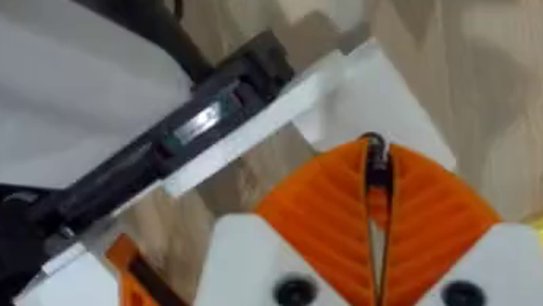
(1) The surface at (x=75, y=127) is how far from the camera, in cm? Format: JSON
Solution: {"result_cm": 17.6}
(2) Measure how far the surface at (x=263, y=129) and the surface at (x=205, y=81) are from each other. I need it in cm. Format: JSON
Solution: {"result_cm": 2.5}
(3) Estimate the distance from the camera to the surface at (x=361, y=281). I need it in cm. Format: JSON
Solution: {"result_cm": 14.8}
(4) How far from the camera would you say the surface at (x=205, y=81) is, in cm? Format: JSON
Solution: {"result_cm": 19.8}
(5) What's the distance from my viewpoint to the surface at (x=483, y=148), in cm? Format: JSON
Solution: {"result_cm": 37.4}
